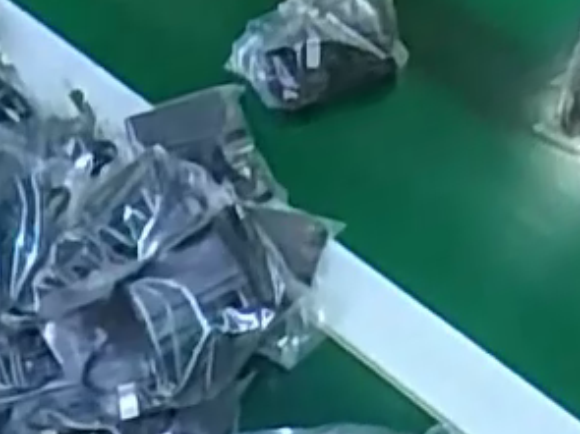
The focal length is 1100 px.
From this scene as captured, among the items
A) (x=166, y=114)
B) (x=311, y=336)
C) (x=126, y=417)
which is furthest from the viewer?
(x=166, y=114)

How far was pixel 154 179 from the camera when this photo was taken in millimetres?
578

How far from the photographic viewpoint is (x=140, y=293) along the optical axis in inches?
22.39

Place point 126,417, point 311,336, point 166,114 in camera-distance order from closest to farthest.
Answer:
1. point 126,417
2. point 311,336
3. point 166,114

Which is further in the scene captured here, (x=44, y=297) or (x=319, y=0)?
(x=319, y=0)

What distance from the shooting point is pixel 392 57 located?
0.744 metres

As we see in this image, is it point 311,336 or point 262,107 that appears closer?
point 311,336

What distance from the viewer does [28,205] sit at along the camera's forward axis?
0.547 meters

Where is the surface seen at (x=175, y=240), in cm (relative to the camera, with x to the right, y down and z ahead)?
(-6.0, 1.2, 57.1)

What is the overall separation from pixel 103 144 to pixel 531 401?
0.283m

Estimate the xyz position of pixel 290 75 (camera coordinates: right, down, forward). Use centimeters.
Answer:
(0.0, -9.3, 72.8)

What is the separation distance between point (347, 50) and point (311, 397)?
0.246 metres

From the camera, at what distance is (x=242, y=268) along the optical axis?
0.579m

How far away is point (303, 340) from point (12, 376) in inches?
6.21

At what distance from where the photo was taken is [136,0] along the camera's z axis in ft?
5.547

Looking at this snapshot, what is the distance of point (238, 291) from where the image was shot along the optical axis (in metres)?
0.572

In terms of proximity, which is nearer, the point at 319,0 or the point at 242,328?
the point at 242,328

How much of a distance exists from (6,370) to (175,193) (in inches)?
5.09

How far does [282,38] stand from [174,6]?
1.003 metres

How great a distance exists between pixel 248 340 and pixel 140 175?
0.347 ft

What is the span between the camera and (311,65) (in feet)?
2.373

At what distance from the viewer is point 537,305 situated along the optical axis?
3.566 ft

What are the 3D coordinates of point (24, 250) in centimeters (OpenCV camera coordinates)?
(-13.6, 1.7, 55.6)
